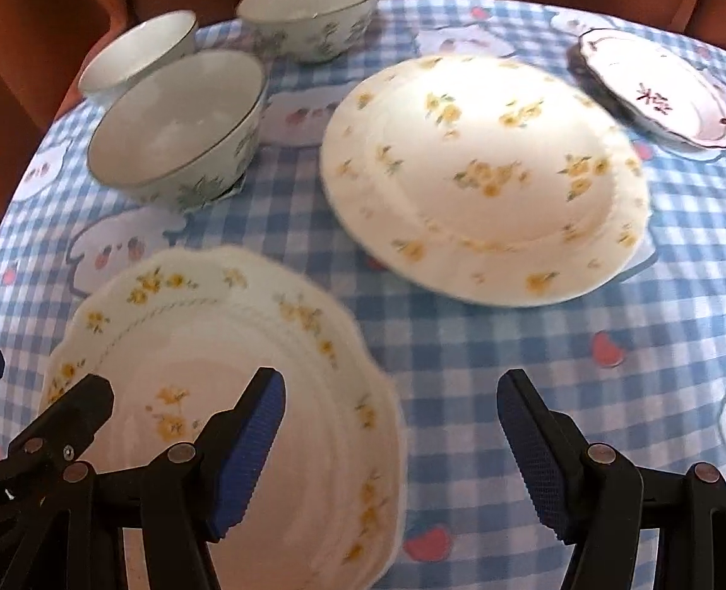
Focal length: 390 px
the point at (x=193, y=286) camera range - 19.9 cm
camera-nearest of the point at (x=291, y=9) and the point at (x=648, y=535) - the point at (x=648, y=535)
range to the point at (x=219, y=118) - 23.6 cm
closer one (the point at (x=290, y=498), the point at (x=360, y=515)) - the point at (x=360, y=515)
